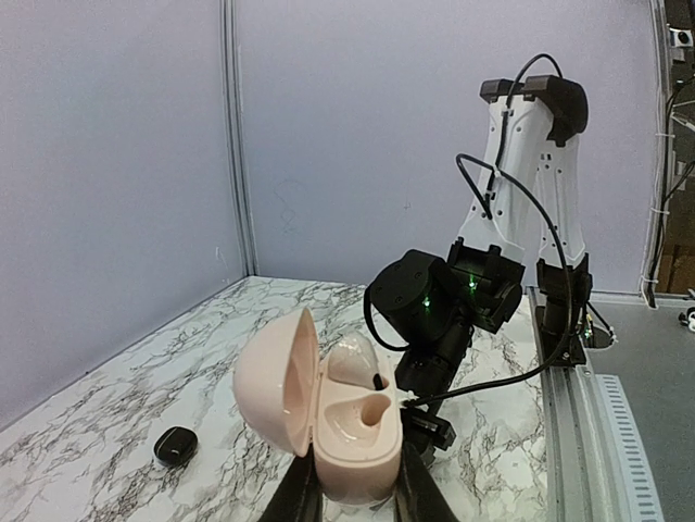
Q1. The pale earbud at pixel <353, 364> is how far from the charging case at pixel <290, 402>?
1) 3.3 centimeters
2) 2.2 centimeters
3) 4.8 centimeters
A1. 2

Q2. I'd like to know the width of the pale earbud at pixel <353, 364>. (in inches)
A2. 0.5 inches.

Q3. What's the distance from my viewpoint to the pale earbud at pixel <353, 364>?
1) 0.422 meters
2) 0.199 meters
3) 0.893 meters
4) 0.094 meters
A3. 4

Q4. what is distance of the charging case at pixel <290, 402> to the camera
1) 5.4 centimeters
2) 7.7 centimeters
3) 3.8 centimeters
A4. 2

